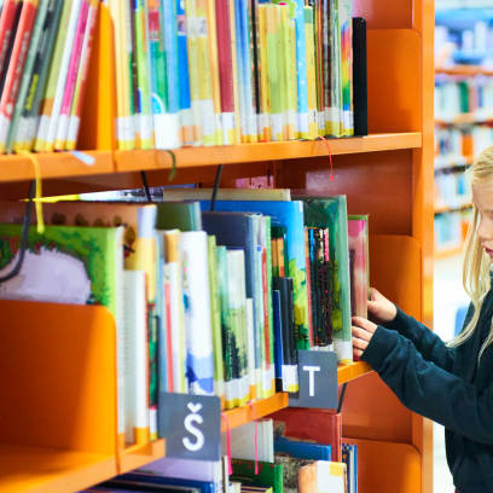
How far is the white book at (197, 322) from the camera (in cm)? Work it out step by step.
Endpoints: (193, 231), (201, 394)
Physical size: about 24.1 cm
Size in the image = sqrt((201 - 193)^2 + (394 - 231)^2) = 163 px
Focal length: about 1510 px
Depth = focal length * physical size / size in the image = 1510 * 24.1 / 163 = 223.3 cm
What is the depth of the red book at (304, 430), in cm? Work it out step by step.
Endpoints: (275, 432), (341, 431)
Physical size: about 11.7 cm
Size in the image = sqrt((341 - 275)^2 + (432 - 431)^2) = 66 px
Depth = focal length * physical size / size in the image = 1510 * 11.7 / 66 = 267.7 cm
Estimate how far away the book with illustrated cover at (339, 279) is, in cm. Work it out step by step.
Endpoints: (317, 196), (350, 362)
Physical size: about 28.5 cm
Size in the image = sqrt((350 - 317)^2 + (362 - 196)^2) = 169 px
Depth = focal length * physical size / size in the image = 1510 * 28.5 / 169 = 254.6 cm
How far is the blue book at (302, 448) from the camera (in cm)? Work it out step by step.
Endpoints: (274, 445), (330, 454)
Physical size: about 10.0 cm
Size in the image = sqrt((330 - 274)^2 + (454 - 445)^2) = 57 px
Depth = focal length * physical size / size in the image = 1510 * 10.0 / 57 = 264.9 cm
